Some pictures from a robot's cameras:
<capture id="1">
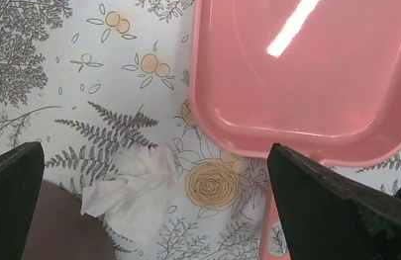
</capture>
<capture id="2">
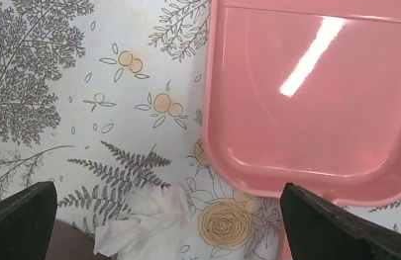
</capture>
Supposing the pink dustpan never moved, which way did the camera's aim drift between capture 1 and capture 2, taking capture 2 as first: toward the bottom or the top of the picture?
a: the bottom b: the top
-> a
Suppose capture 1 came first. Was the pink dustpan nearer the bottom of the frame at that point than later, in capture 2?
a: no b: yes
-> a
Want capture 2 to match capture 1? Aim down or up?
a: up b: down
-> b
